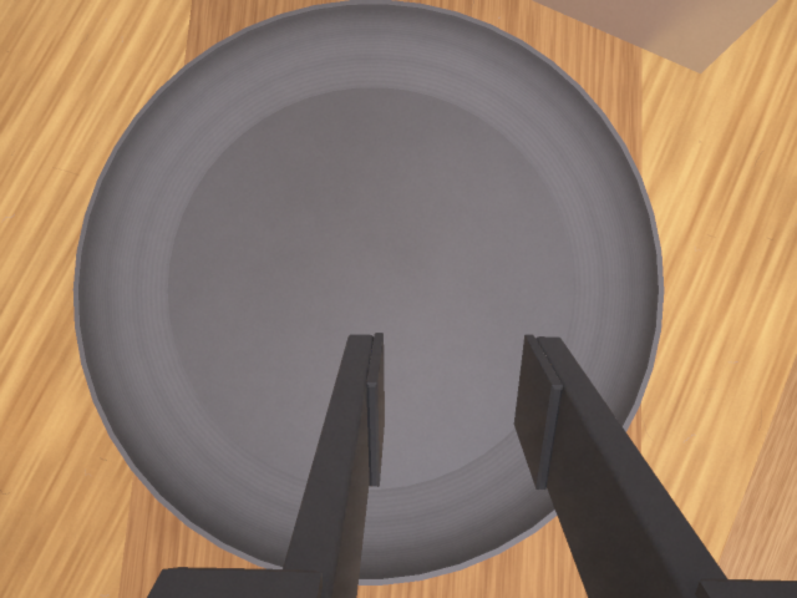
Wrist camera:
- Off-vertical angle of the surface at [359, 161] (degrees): 90 deg
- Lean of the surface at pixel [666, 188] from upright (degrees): 90 deg
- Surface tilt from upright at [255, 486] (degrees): 69 deg
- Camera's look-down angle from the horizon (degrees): 83 deg
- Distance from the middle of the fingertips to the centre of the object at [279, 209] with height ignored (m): 0.05 metres
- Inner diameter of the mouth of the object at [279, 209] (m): 0.22 metres
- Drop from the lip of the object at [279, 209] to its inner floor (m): 0.02 metres
